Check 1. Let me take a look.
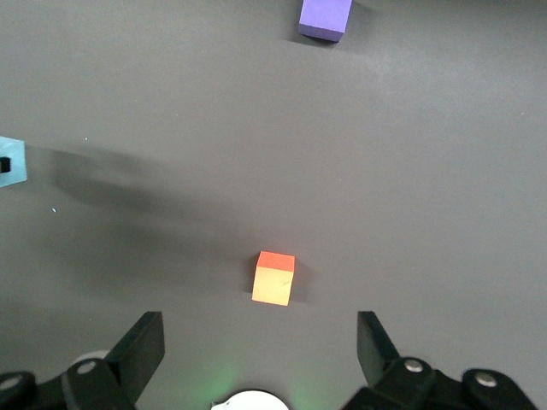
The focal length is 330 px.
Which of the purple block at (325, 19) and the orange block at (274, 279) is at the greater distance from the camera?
the orange block

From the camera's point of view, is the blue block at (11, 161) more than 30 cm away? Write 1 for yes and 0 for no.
1

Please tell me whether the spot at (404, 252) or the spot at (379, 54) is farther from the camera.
the spot at (404, 252)

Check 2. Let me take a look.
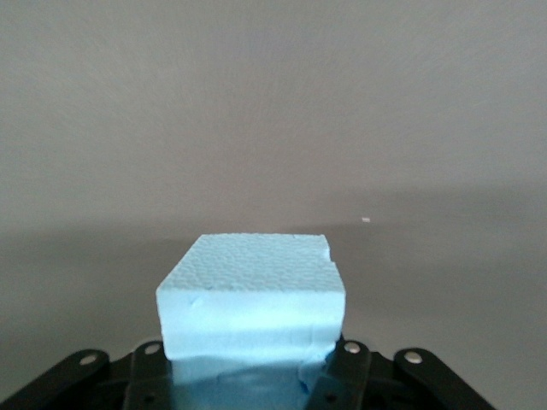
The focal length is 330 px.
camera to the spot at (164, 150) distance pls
23.8 cm

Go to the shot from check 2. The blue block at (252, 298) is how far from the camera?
9.5 cm

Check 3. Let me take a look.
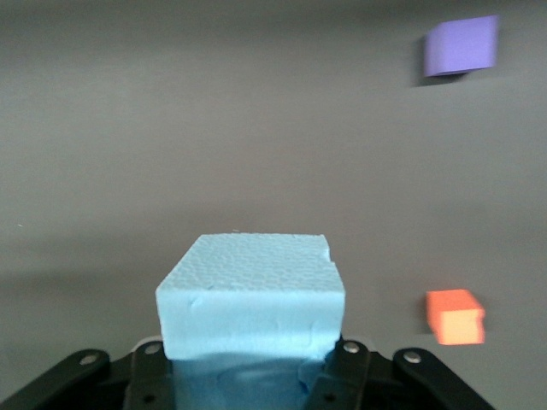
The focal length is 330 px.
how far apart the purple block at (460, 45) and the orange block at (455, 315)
38.8 cm

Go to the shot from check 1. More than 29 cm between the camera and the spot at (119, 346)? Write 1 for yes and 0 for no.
0

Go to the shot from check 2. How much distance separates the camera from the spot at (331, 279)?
10.6 cm

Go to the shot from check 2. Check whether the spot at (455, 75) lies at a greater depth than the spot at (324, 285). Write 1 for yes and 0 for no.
1

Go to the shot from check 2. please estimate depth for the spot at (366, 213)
24.9 cm

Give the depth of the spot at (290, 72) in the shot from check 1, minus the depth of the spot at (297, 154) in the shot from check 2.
26.0 cm

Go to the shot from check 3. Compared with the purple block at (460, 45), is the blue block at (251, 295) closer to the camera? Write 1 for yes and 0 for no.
1

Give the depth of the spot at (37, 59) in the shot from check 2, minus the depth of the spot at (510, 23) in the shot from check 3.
-22.6 cm

